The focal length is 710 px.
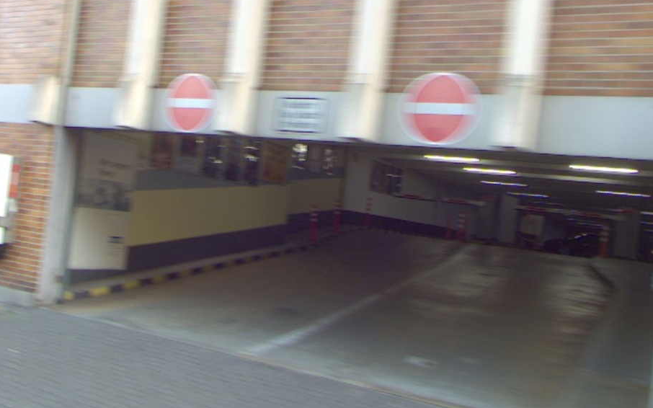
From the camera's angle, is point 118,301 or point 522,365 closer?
point 522,365

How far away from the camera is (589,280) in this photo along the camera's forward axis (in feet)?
45.7

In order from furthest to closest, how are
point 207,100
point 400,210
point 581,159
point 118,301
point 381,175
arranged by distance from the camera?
1. point 400,210
2. point 381,175
3. point 118,301
4. point 207,100
5. point 581,159

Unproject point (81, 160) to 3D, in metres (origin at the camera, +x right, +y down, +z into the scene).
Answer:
(-3.03, -0.52, 8.48)

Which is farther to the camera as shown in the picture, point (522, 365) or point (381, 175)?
point (381, 175)

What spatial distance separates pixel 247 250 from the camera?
13.2m

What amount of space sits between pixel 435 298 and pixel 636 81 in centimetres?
549

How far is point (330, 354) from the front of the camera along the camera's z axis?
24.5 ft

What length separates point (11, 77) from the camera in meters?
8.39

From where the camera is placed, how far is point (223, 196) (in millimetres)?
12361

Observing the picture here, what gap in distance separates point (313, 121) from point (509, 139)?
1815 mm

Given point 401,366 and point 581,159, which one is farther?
point 401,366

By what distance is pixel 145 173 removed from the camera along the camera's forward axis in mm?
10337

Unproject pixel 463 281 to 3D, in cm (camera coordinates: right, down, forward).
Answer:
(227, 127, 1245)

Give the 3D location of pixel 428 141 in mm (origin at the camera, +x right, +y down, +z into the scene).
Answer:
(847, -512, 6249)

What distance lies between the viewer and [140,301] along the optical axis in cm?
905

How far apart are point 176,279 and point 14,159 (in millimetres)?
3320

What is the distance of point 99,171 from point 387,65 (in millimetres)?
4668

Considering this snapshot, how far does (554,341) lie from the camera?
8.87 meters

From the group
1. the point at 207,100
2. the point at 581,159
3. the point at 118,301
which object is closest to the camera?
the point at 581,159

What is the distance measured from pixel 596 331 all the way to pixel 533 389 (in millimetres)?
3020

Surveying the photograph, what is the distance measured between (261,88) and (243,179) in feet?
19.5

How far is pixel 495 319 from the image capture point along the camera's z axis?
9779 mm
